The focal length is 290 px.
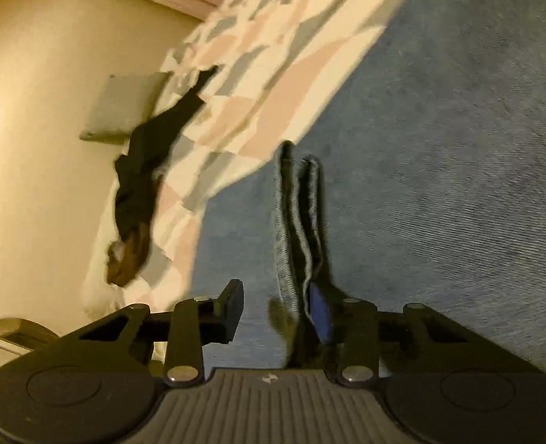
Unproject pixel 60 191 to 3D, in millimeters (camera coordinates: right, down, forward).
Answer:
(-1043, -148, 1165)

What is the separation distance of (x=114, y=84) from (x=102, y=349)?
5.525ft

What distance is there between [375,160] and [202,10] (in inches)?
86.68

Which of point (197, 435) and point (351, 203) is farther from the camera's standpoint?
point (351, 203)

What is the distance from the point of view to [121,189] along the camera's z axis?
70.8 centimetres

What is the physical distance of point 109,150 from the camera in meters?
1.328

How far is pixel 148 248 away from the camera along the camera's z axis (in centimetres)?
67.0

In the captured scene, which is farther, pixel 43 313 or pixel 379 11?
pixel 43 313

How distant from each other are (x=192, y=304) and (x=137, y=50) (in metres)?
1.985

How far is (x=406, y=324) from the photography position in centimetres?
7.5

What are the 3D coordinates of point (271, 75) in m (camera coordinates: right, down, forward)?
(-0.002, -0.215, 0.395)

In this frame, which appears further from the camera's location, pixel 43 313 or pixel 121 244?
pixel 43 313

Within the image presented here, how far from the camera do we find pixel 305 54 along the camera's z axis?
0.280 m

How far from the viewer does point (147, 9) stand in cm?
157.9

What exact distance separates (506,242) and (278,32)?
20.47 inches

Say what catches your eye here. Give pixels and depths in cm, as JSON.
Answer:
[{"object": "black garment", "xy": [148, 174], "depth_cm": 69.5}]

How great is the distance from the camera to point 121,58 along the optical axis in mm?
1439

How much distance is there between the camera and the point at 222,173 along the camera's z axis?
42.6 cm
